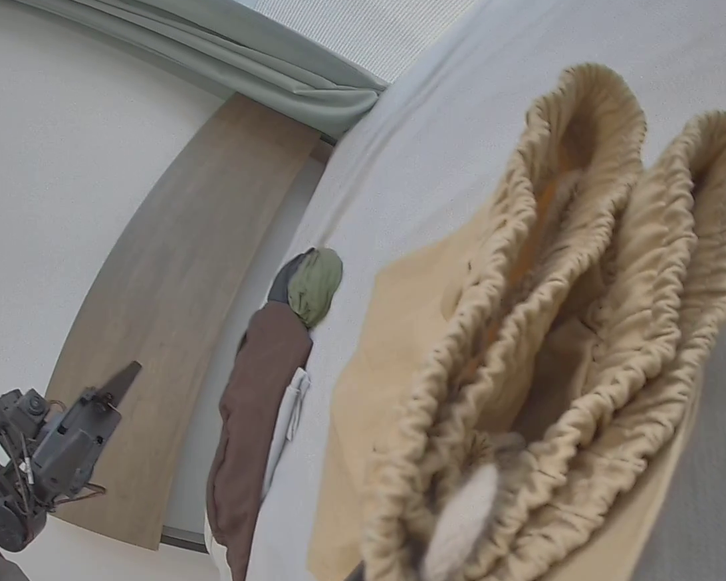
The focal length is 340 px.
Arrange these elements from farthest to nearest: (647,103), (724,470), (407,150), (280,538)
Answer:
1. (407,150)
2. (280,538)
3. (647,103)
4. (724,470)

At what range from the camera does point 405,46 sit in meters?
1.116

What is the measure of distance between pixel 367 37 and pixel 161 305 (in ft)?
3.586

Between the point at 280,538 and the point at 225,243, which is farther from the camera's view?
the point at 225,243

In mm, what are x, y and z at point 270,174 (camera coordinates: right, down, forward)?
(-339, -414, 1245)

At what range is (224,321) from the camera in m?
0.996

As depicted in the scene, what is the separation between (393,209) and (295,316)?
223 mm

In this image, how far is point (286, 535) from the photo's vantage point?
0.296 meters

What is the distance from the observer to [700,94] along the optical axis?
10.5cm

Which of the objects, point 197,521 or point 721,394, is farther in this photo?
point 197,521

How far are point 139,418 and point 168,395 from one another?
96 millimetres

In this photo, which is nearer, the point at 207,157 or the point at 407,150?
the point at 407,150

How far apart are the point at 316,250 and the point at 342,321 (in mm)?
203

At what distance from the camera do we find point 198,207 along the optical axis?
1.084 metres

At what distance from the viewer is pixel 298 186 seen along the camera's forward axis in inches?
50.89

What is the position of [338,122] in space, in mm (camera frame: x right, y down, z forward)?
(-111, -621, 1259)

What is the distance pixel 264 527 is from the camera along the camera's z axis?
0.360 m

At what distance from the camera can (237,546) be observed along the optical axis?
1.353 ft

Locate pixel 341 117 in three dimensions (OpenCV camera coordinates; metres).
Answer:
(-0.097, -0.624, 1.228)

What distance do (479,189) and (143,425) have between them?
37.58 inches

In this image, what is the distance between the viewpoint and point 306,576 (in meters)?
0.233

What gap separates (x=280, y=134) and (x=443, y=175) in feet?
3.871

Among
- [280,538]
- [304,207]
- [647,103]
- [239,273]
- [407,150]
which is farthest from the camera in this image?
[304,207]
